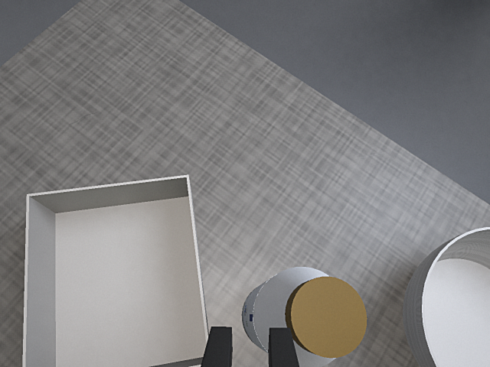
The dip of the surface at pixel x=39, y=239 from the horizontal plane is 90°.
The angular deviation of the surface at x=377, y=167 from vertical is 90°.
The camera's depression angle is 70°.
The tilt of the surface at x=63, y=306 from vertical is 90°.
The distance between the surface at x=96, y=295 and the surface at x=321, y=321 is 19 centimeters.
